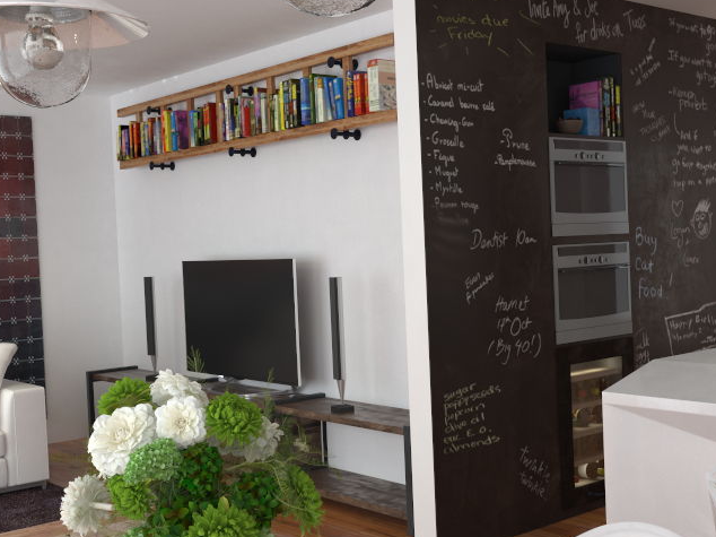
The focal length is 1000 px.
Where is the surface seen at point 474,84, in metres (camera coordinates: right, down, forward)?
(0.51, -0.80, 4.32)

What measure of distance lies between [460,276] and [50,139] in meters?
4.12

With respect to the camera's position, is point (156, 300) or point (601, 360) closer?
point (601, 360)

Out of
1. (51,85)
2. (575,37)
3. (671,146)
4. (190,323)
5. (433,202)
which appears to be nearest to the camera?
(51,85)

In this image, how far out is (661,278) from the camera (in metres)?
5.17

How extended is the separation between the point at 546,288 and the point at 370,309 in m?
1.06

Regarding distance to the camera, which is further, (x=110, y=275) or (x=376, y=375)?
(x=110, y=275)

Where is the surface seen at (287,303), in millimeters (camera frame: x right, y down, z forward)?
(-387, 193, 5545)

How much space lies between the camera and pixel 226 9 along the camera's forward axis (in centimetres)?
493

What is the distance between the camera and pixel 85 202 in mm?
7434

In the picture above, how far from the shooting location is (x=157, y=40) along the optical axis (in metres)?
5.60

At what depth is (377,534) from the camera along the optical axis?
15.1 ft

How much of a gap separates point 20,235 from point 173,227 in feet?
3.67

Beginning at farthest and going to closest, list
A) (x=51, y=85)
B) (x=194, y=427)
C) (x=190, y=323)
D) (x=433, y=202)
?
(x=190, y=323)
(x=433, y=202)
(x=51, y=85)
(x=194, y=427)

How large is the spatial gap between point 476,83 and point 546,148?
0.52 m

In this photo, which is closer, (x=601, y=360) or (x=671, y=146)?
(x=601, y=360)

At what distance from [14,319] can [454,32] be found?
4.22m

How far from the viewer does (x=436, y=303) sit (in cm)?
416

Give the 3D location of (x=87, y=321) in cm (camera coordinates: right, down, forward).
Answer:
(-198, 39, 744)

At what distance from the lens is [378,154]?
17.0 ft

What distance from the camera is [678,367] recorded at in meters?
3.20

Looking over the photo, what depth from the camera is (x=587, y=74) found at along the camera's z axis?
5.14 m

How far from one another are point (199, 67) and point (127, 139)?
86cm
